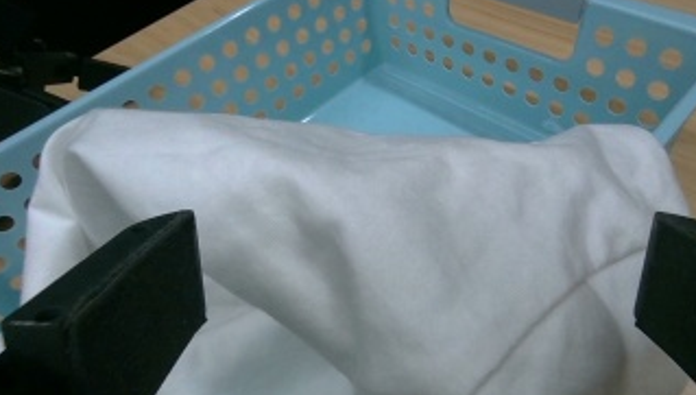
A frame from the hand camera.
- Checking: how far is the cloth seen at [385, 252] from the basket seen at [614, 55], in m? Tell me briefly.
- Around 0.176 m.
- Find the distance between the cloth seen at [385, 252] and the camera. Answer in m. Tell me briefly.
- 0.094 m.
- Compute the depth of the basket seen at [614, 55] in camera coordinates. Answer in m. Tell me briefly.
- Approximately 0.206 m.
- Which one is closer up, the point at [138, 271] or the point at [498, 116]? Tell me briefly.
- That would be the point at [138, 271].
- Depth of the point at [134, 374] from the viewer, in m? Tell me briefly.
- It's roughly 0.069 m from the lens.
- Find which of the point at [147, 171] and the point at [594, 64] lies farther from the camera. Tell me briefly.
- The point at [594, 64], I'd say.
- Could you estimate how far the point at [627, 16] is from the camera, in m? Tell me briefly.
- Close to 0.194 m.
